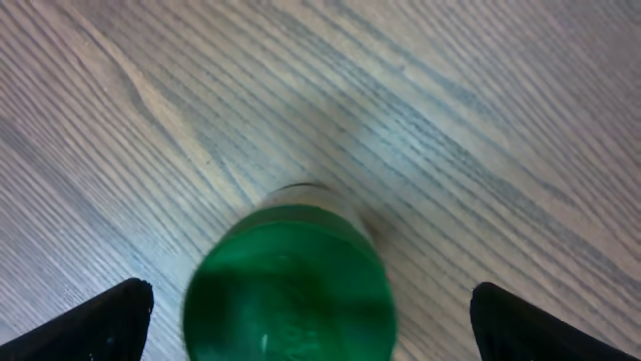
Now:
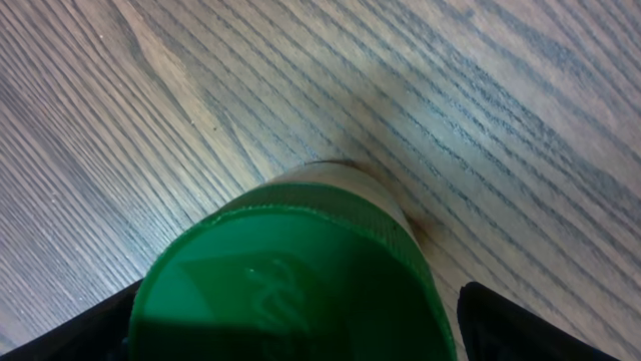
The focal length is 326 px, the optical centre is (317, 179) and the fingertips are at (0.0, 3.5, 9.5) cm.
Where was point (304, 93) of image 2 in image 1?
[281, 132]
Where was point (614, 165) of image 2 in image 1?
[510, 175]
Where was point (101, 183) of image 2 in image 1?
[107, 212]
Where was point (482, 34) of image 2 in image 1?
[412, 83]
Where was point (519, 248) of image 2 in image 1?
[451, 241]
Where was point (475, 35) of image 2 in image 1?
[407, 84]
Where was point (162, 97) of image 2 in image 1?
[161, 138]
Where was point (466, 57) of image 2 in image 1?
[402, 100]
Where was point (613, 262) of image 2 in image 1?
[517, 246]
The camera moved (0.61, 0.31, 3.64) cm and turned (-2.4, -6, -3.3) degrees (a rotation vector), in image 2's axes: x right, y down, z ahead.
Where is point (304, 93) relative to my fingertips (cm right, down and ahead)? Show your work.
In image 1: (281, 132)
Lens distortion: small
Corrected for the turn = (281, 132) rotated by (2.4, 6, 3.3) degrees = (318, 117)
Parallax in y = 117 - 93 = 24 px
Pixels from centre = 117 - 179 = -62 px
Depth = (focal length * move down - pixels from centre * move ahead) / parallax = (326 * 0.31 - (-62) * 3.64) / 24 = (101.06 - (-225.68)) / 24 = 326.74 / 24 = 13.6 cm
Right of the camera = (x - centre x) * depth / focal length = (304 - 317) * 13.6 / 326 = -0.5 cm
Down from the camera = (y - centre y) * depth / focal length = (93 - 179) * 13.6 / 326 = -3.6 cm
From the fingertips = (right, down, depth) - fingertips = (-0.5, -3.6, 13.6) - (0.0, 3.5, 9.5) = (-0.5, -7.1, 4.1) cm
Between the fingers? no
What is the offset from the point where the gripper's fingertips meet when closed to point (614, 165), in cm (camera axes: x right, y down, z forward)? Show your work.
In image 1: (510, 175)
Lens distortion: small
Corrected for the turn = (510, 175) rotated by (2.4, 6, 3.3) degrees = (560, 174)
Parallax in x = 560 - 614 = -54 px
Pixels from centre = 560 - 317 = 243 px
Depth = (focal length * move right - pixels from centre * move ahead) / parallax = (326 * 0.61 - 243 * 3.64) / (-54) = (198.86 - 884.52) / (-54) = -685.66 / (-54) = 12.7 cm
Right of the camera = (x - centre x) * depth / focal length = (614 - 317) * 12.7 / 326 = 11.6 cm
Down from the camera = (y - centre y) * depth / focal length = (165 - 179) * 12.7 / 326 = -0.5 cm
From the fingertips = (right, down, depth) - fingertips = (11.6, -0.5, 12.7) - (0.0, 3.5, 9.5) = (11.6, -4.0, 3.2) cm
Between the fingers? no
